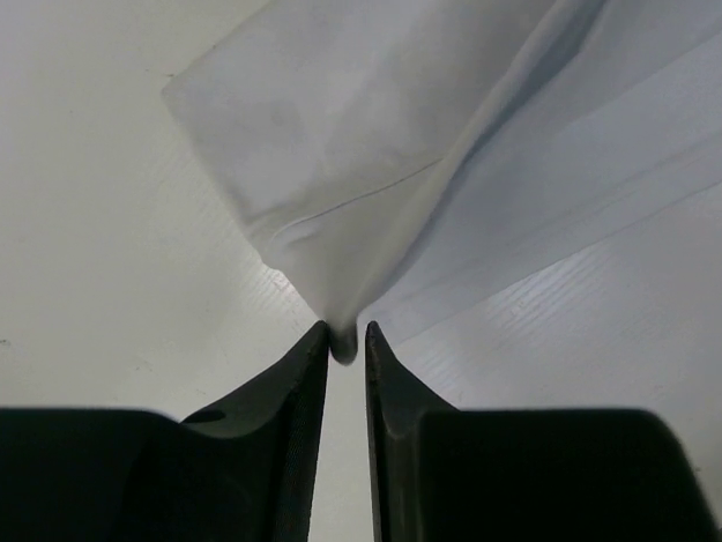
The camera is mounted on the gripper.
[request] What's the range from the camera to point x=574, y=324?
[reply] ~9.6 in
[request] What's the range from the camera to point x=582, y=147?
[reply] ~8.3 in
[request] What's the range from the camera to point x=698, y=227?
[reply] ~8.6 in
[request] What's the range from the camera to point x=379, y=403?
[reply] ~3.2 in
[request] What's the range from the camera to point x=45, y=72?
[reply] ~9.3 in
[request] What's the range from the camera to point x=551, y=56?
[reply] ~7.7 in
